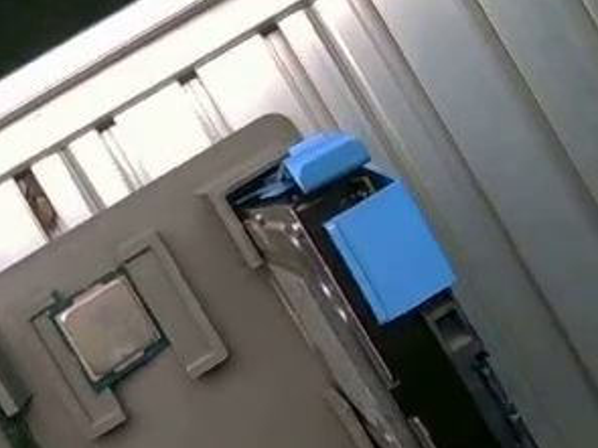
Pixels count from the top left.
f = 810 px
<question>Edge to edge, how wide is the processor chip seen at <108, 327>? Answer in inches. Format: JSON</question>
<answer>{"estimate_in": 1.3}</answer>
